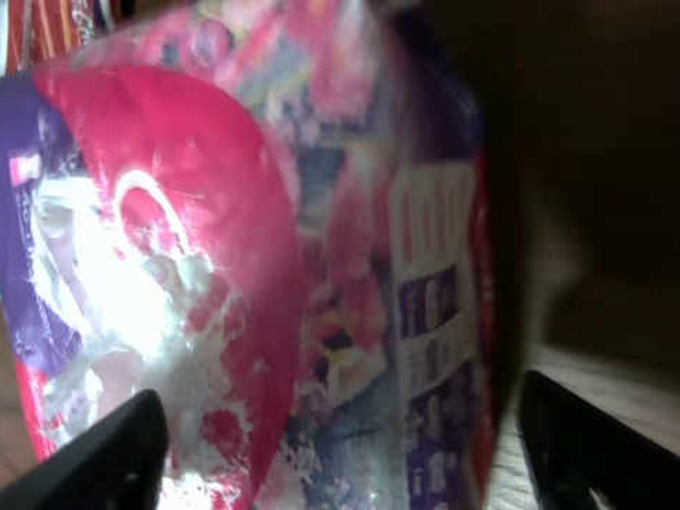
Q: Depth order question: does the surface at 514,425 come after the surface at 310,384 going away from the camera?
A: yep
Q: Depth order question: does the surface at 121,452 come after the surface at 6,295 going away from the camera?
A: nope
Q: Where along the depth axis is the surface at 156,38, counting from the camera?
A: 3.2 in
Q: I'd like to know the distance between the surface at 310,384 and the surface at 337,459.
A: 0.5 in
